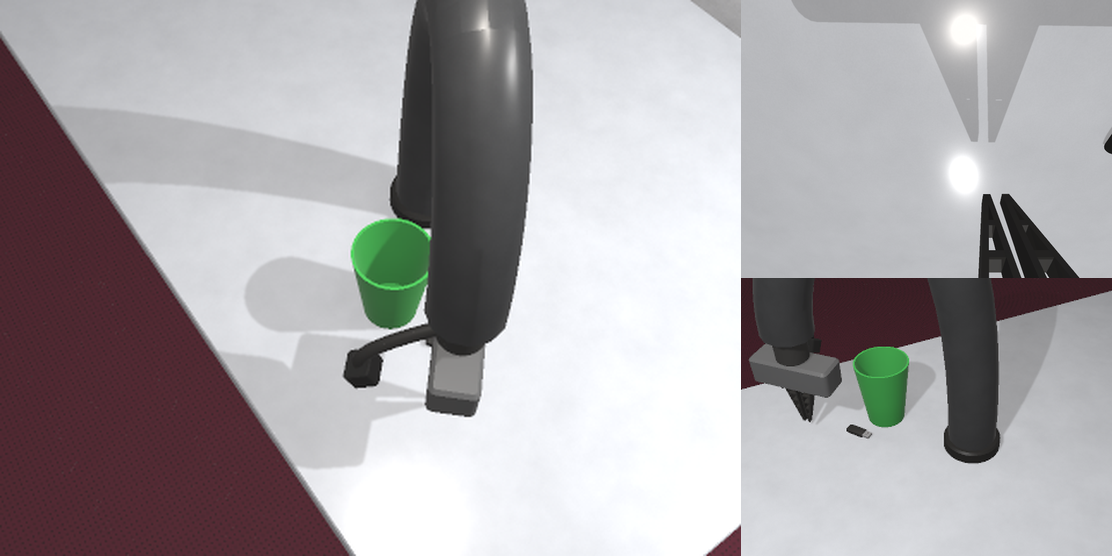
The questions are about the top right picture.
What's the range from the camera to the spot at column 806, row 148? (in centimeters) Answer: 12.4 centimeters
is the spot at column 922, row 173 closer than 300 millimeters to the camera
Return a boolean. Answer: true
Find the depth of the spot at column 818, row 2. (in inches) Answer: 3.4 inches
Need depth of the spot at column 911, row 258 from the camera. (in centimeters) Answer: 17.7 centimeters
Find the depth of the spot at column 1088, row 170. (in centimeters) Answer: 12.2 centimeters
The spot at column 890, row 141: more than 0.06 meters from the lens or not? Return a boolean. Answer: true
